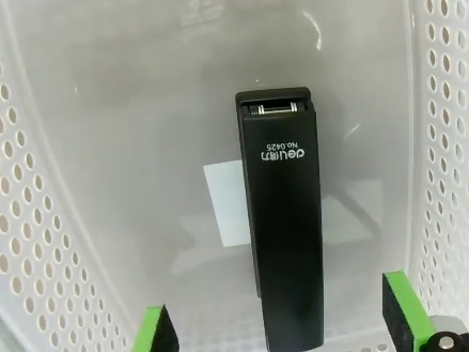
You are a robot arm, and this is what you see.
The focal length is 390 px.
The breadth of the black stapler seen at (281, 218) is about 2.8 cm.
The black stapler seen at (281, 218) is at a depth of 15.2 cm.
